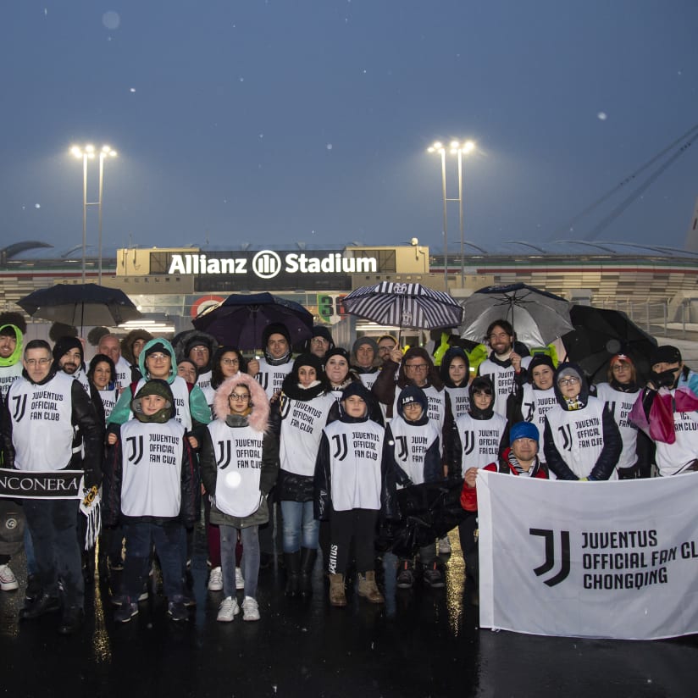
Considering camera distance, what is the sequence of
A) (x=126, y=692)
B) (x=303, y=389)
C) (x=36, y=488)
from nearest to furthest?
(x=126, y=692), (x=36, y=488), (x=303, y=389)

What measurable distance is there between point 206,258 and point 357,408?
24.6 metres

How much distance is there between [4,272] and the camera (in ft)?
131

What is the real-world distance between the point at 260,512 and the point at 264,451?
1.48ft

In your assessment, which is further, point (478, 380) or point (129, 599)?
point (478, 380)

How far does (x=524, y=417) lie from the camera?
6.64 metres

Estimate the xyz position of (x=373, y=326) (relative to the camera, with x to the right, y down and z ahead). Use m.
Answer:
(0.78, -0.70, 23.00)

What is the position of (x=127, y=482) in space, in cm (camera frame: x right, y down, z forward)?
(-158, 95, 527)

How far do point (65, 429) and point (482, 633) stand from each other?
10.7 ft

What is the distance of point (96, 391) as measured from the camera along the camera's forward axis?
579 cm

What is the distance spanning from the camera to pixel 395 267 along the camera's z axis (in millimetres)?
33312

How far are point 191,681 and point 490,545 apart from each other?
2.15 meters

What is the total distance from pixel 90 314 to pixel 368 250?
25005 millimetres

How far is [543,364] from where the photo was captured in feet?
21.2

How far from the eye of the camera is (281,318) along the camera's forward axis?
8.52 m

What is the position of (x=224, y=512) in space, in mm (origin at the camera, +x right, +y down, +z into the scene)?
(-903, 1192, 5379)

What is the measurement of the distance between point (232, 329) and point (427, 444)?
327 centimetres

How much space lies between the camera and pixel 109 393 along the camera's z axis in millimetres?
7039

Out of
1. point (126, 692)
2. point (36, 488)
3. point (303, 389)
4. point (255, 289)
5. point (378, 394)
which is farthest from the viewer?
point (255, 289)

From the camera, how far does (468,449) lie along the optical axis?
6.34 meters

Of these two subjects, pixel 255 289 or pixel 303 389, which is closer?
pixel 303 389

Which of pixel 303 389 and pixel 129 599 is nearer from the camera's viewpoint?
pixel 129 599

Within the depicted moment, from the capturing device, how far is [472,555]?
5.91 meters
